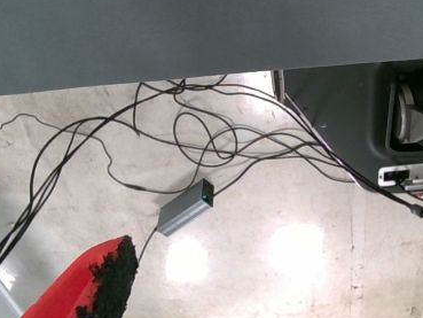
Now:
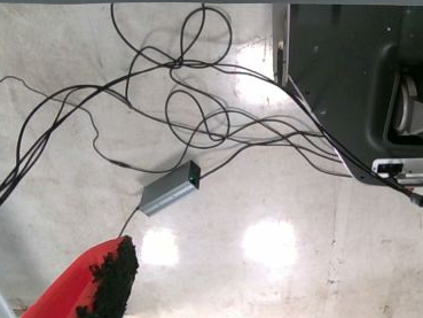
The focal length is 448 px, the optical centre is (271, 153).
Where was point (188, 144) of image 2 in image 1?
[199, 163]
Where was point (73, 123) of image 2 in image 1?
[87, 152]
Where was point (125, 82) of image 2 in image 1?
[132, 109]
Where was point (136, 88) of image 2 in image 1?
[144, 114]
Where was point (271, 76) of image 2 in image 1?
[271, 93]
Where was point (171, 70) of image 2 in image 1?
[174, 95]
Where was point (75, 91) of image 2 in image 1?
[85, 121]
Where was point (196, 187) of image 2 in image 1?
[210, 205]
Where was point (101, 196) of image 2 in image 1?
[120, 220]
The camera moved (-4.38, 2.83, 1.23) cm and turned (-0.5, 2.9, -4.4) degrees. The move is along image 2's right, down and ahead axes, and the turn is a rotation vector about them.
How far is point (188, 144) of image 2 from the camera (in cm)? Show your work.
In image 1: (199, 163)
Lens distortion: small
With the camera's turn undone = (199, 163) rotated by (0.5, -2.9, 4.4) degrees = (175, 153)
Parallax in x = 175 - 188 = -13 px
Pixels from centre = 175 - 271 = -96 px
Depth = (focal length * move right - pixels from centre * move ahead) / parallax = (448 * (-4.38) - (-96) * 1.23) / (-13) = (-1962.24 - (-118.08)) / (-13) = -1844.16 / (-13) = 141.9 cm
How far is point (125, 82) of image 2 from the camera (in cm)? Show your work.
In image 1: (132, 109)
Lens distortion: small
With the camera's turn undone = (132, 109) rotated by (0.5, -2.9, 4.4) degrees = (111, 93)
Parallax in x = 111 - 125 = -14 px
Pixels from centre = 111 - 271 = -160 px
Depth = (focal length * move right - pixels from centre * move ahead) / parallax = (448 * (-4.38) - (-160) * 1.23) / (-14) = (-1962.24 - (-196.8)) / (-14) = -1765.44 / (-14) = 126.1 cm
